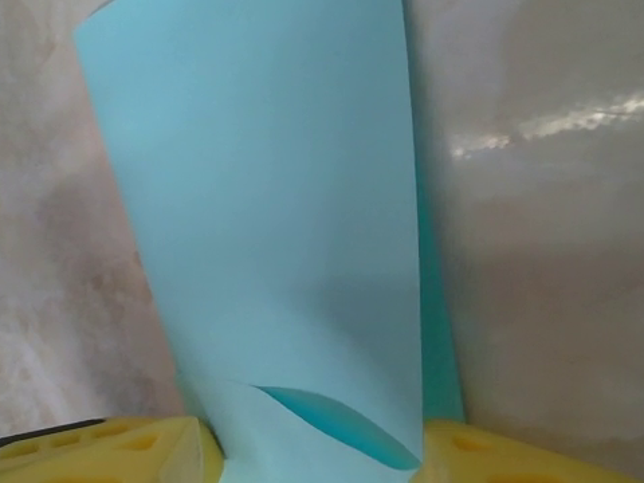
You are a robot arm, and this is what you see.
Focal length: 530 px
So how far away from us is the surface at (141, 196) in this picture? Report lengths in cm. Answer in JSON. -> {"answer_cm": 13.9}
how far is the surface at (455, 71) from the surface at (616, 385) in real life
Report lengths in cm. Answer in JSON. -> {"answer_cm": 5.0}
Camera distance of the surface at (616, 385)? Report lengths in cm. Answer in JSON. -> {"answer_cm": 7.5}
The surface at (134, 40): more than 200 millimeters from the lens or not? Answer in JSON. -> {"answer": false}
